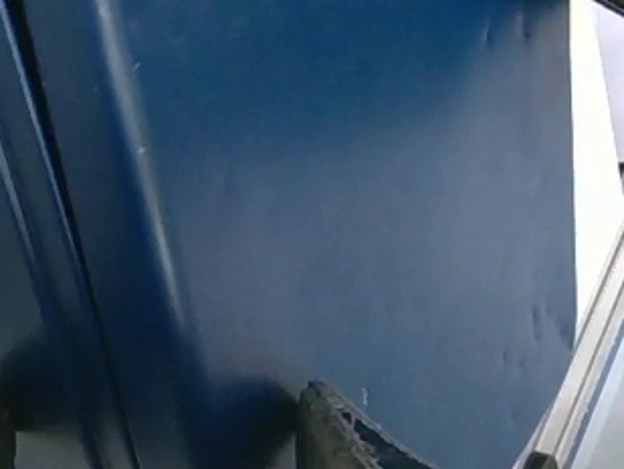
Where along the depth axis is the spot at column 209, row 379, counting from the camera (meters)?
~0.121 meters.

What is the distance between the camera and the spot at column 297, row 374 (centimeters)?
~14.3 centimeters.

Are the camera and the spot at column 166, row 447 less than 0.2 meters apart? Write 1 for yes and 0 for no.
1

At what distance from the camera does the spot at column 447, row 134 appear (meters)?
~0.189 meters.

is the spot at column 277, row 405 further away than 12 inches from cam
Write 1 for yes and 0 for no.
0

